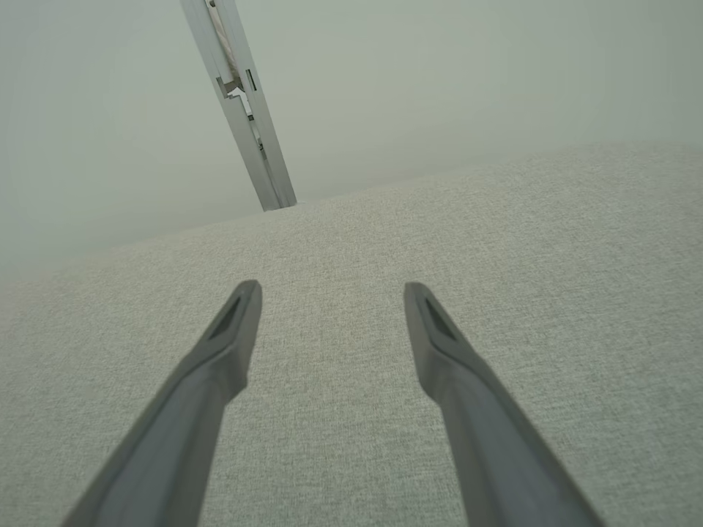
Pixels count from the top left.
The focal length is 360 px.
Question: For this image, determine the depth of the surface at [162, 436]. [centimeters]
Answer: Depth: 6.0 cm.

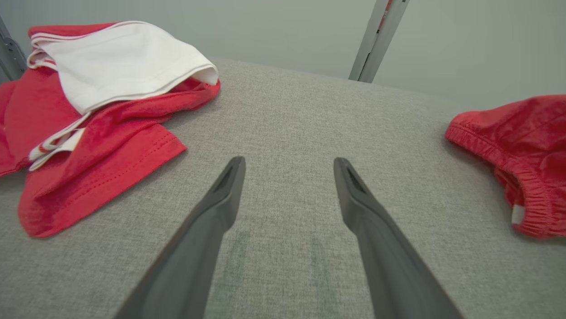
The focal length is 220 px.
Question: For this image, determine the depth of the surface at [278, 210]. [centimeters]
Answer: Depth: 15.8 cm.

